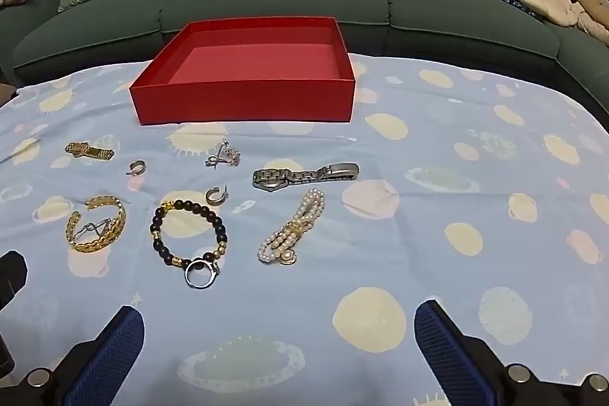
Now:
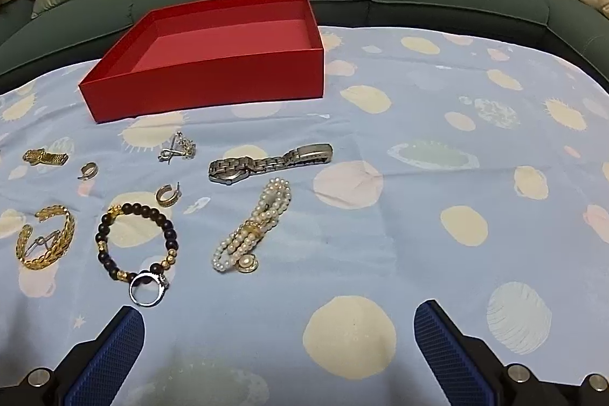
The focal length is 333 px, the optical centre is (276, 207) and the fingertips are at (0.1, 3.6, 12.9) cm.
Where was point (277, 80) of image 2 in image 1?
[311, 103]
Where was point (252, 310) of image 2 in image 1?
[292, 294]
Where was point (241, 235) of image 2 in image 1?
[285, 234]
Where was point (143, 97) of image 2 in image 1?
[188, 106]
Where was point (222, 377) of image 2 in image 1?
[267, 348]
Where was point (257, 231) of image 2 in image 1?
[297, 231]
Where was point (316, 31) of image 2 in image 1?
[346, 61]
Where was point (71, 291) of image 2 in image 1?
[125, 273]
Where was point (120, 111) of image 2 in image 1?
[166, 116]
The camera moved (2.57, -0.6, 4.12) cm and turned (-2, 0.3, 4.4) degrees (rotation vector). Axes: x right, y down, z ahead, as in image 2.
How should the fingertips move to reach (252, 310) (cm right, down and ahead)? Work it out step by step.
In image 1: (292, 294)
Lens distortion: small
Without the rotation = (292, 294) rotated by (2, -0.3, -4.4) degrees = (296, 280)
Shift in x = 296 - 252 = 44 px
Pixels from centre = 296 - 276 = 20 px
Depth = (focal length * move right - pixels from centre * move ahead) / shift = (333 * 2.57 - 20 * 4.12) / 44 = (855.81 - 82.4) / 44 = 773.41 / 44 = 17.6 cm
Right of the camera ≈ -1.3 cm
Down from the camera ≈ 5.6 cm
From the fingertips = (right, down, depth) - fingertips = (-1.3, 5.6, 17.6) - (0.1, 3.6, 12.9) = (-1.4, 2.0, 4.7) cm
Between the fingers? no
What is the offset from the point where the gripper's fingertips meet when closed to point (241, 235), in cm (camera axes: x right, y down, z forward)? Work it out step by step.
In image 1: (285, 234)
Lens distortion: small
Without the rotation = (285, 234) rotated by (2, -0.3, -4.4) degrees = (285, 222)
Shift in x = 285 - 241 = 44 px
Pixels from centre = 285 - 276 = 9 px
Depth = (focal length * move right - pixels from centre * move ahead) / shift = (333 * 2.57 - 9 * 4.12) / 44 = (855.81 - 37.08) / 44 = 818.73 / 44 = 18.6 cm
Right of the camera = (x - centre x) * depth / focal length = (241 - 276) * 18.6 / 333 = -2.0 cm
Down from the camera = (y - centre y) * depth / focal length = (235 - 207) * 18.6 / 333 = 1.6 cm
From the fingertips = (right, down, depth) - fingertips = (-2.0, 1.6, 18.6) - (0.1, 3.6, 12.9) = (-2.1, -2.0, 5.7) cm
Between the fingers? no
